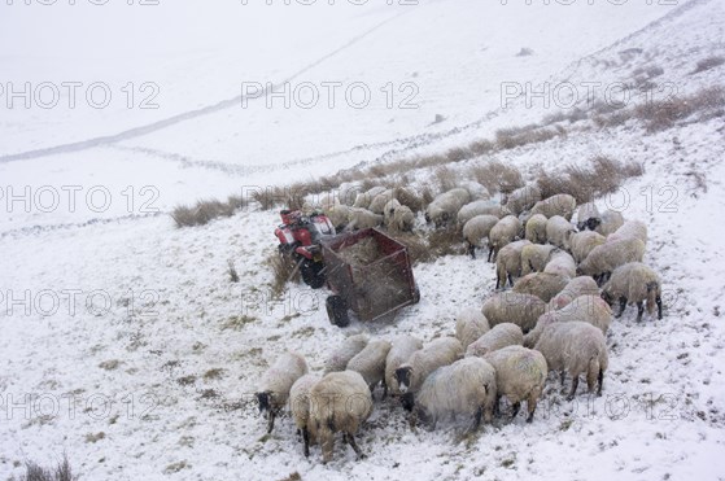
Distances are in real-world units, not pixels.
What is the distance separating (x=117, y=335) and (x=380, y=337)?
530cm

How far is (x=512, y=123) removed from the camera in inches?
847

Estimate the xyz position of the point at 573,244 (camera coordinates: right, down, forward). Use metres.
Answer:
(3.57, 0.06, 8.86)

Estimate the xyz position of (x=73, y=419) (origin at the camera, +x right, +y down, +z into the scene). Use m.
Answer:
(-4.29, 2.65, 7.91)

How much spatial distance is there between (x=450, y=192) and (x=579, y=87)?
15685mm

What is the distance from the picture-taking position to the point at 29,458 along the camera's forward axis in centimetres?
724

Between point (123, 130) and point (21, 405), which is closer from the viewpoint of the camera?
point (21, 405)

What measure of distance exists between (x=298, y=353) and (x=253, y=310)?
2.19m

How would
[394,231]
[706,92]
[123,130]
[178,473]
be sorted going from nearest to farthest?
1. [178,473]
2. [394,231]
3. [706,92]
4. [123,130]

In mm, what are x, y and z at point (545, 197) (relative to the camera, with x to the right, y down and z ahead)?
(3978, -932, 11422)

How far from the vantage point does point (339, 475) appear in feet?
18.9

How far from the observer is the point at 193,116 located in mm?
40063

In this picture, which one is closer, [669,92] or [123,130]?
[669,92]

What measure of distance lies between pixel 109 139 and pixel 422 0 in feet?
132

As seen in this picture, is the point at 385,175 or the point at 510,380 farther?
the point at 385,175

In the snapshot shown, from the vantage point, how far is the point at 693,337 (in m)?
6.38

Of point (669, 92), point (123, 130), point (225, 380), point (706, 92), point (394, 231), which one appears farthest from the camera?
point (123, 130)

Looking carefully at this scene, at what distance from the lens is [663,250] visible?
333 inches

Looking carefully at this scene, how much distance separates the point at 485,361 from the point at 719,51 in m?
20.8

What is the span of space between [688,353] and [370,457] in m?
3.88

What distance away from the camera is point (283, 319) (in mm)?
9731

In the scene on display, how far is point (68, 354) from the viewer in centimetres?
988

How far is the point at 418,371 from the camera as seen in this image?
654 centimetres
